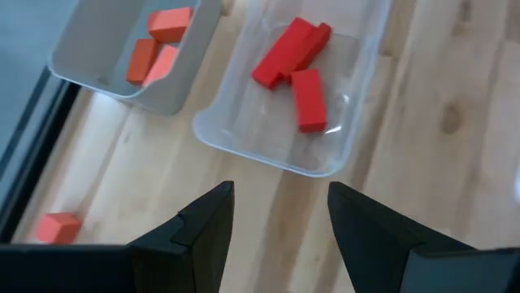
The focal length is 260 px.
What planar move lines the claw up with the red block at (307, 89), no forward motion?
Answer:
Adjust 37 millimetres to the right and 20 millimetres up.
tcp to the orange cube at (60, 225) along the approach axis, how far
Answer:
164 millimetres forward.
How far off is the red block at (307, 89) from whoever took this picture?
Answer:
It's roughly 279 millimetres from the lens.
Up or down, going by the wrist camera, to point the end effector at the orange cube at (60, 225)?
Answer:
Go down to aim at the orange cube at (60, 225).
The orange cube at (60, 225) is to the right of the end effector, true?
Answer:
No.
